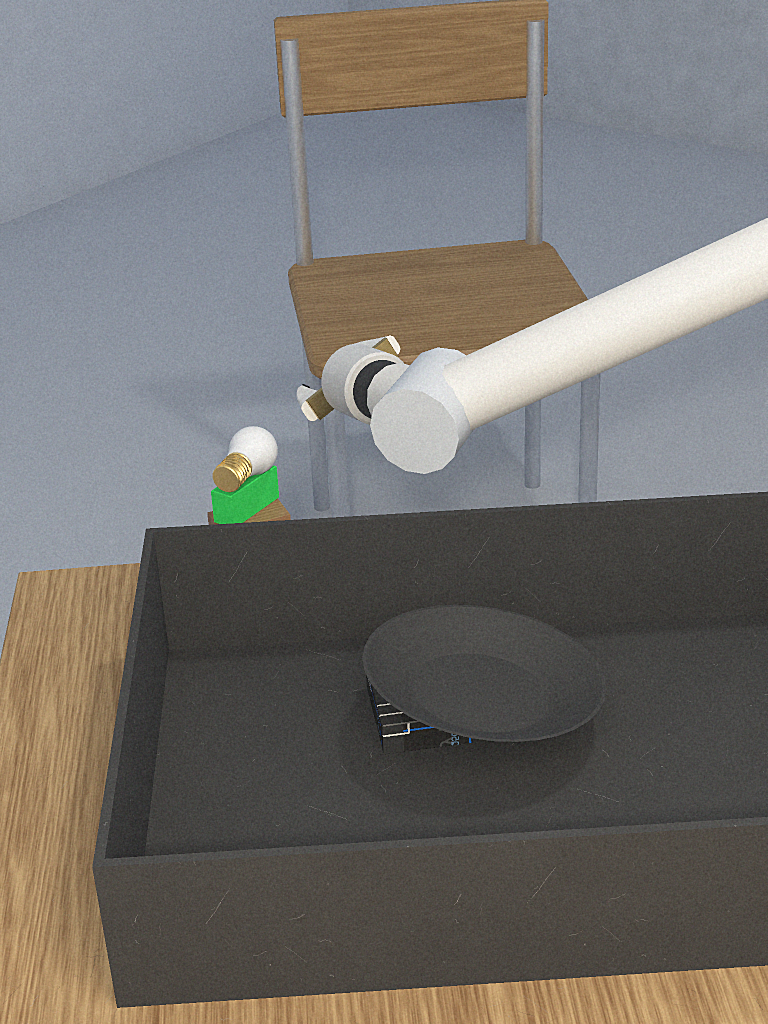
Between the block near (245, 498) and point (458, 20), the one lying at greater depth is point (458, 20).
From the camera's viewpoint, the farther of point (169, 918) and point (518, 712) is point (518, 712).
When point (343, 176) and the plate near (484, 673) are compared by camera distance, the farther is point (343, 176).
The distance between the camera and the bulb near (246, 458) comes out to 135 centimetres.
